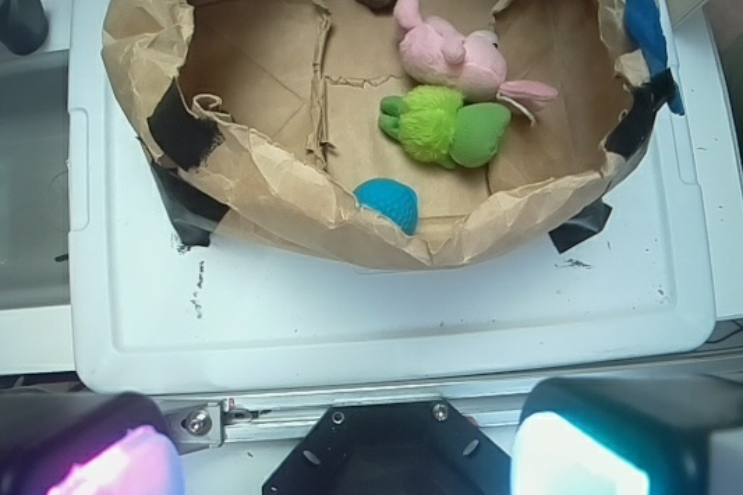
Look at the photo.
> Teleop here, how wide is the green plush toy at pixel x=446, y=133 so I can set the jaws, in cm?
The green plush toy at pixel x=446, y=133: about 4.3 cm.
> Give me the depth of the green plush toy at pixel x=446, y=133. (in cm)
Somewhere near 25.6 cm.
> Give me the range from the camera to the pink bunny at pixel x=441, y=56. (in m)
The depth is 0.253 m.
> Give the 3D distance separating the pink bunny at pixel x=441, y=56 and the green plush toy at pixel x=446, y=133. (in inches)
Close to 1.7 in.
